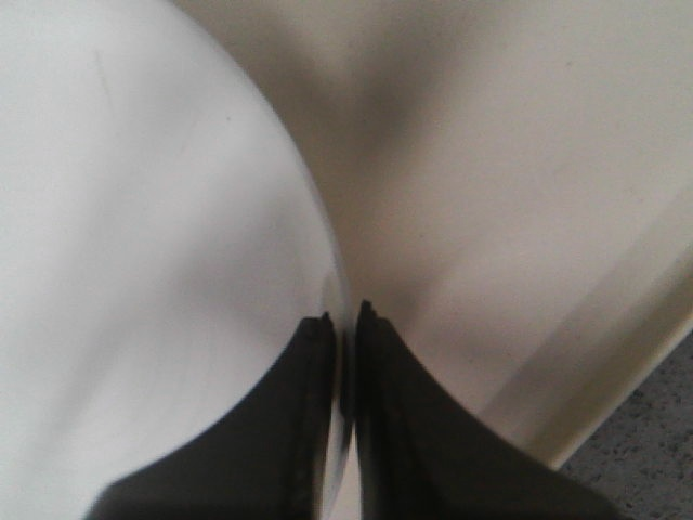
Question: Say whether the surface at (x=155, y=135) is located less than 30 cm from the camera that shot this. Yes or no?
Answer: Yes.

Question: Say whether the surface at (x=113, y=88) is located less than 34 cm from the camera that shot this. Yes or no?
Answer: Yes.

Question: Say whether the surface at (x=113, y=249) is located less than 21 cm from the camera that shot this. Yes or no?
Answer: Yes.

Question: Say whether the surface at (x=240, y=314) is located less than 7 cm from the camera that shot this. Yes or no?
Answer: No.

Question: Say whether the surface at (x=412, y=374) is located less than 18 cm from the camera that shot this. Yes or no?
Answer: Yes.

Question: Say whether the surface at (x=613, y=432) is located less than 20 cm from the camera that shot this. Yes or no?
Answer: Yes.

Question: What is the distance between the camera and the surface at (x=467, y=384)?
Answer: 14.2 cm.

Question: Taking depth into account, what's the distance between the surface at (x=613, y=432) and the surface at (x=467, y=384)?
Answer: 3.9 cm.

